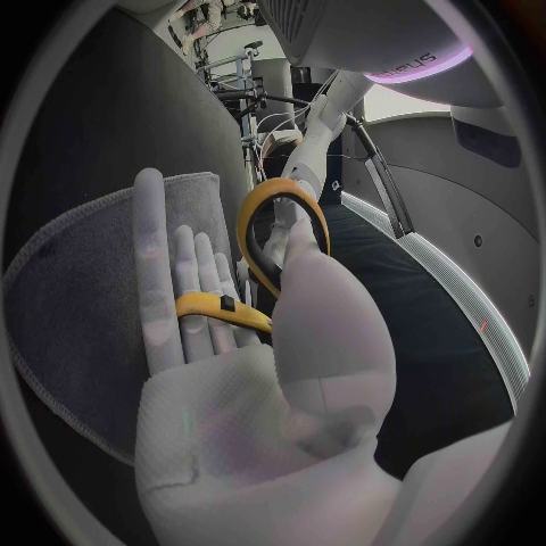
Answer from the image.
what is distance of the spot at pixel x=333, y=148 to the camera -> 2.18 m
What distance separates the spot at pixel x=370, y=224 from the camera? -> 1.82 m
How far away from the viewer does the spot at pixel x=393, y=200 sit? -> 0.56 m
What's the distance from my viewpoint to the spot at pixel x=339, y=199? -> 2.45 m
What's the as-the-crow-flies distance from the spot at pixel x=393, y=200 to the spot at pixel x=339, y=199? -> 2.15 m
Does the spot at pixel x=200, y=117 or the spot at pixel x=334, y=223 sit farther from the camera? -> the spot at pixel x=334, y=223
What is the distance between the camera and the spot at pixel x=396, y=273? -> 1.15 m
